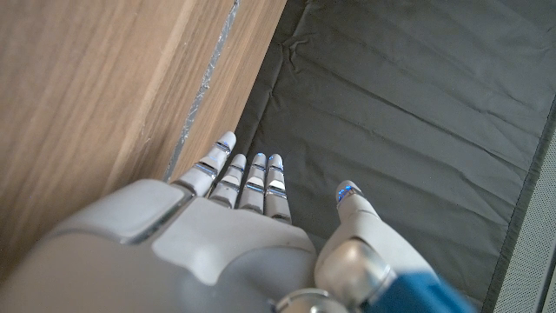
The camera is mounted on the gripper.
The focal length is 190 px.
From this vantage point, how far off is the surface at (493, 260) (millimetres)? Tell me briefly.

The camera is 537mm from the surface at (493, 260).

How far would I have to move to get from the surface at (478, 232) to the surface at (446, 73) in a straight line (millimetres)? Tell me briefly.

I get 414mm.

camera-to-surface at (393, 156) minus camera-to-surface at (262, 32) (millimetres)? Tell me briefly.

Just about 118mm.

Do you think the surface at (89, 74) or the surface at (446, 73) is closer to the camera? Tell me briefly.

The surface at (89, 74) is nearer the lens.

